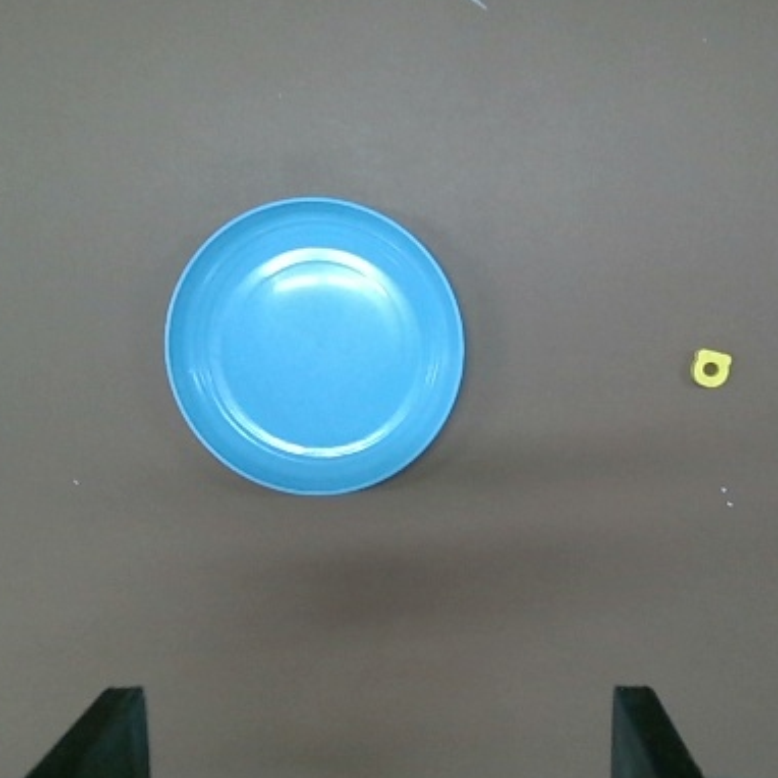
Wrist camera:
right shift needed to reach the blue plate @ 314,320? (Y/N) N.
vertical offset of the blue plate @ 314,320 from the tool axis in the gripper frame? Up: 8.7 cm.
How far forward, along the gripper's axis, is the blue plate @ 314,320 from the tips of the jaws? 38.0 cm.
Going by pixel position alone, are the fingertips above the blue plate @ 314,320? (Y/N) N.
